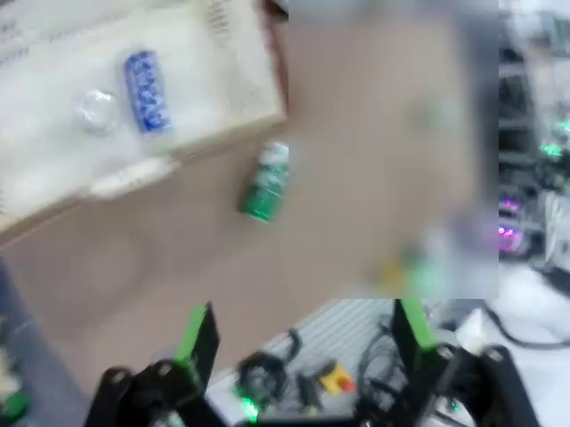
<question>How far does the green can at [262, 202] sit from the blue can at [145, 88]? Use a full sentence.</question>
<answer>The distance from the blue can at [145, 88] to the green can at [262, 202] is 10.0 in.</answer>
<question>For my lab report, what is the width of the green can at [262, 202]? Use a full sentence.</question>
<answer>The span of the green can at [262, 202] from edge to edge is 2.1 in.</answer>
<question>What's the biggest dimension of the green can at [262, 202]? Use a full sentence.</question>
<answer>The maximum extent of the green can at [262, 202] is roughly 5.1 in.</answer>
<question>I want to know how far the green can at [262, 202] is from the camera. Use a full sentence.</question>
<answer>The scene depth at the green can at [262, 202] is 20.4 in.</answer>
